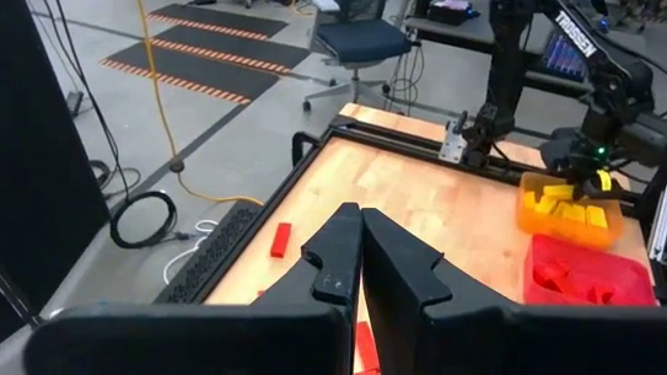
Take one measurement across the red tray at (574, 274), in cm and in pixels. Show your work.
Real size ≈ 19.9 cm
Edge pixels: (525, 269), (646, 271)
Apparent size = √((646 − 525)² + (271 − 269)²) = 121 px
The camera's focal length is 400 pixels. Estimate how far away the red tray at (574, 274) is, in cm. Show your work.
Distance = focal length × real size ÷ apparent size = 400 × 19.9 ÷ 121 = 65.8 cm
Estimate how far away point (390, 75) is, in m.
3.234
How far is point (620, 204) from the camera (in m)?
0.867
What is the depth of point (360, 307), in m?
0.677
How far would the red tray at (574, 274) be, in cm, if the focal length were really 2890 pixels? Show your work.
Distance = focal length × real size ÷ apparent size = 2890 × 19.9 ÷ 121 = 475.3 cm
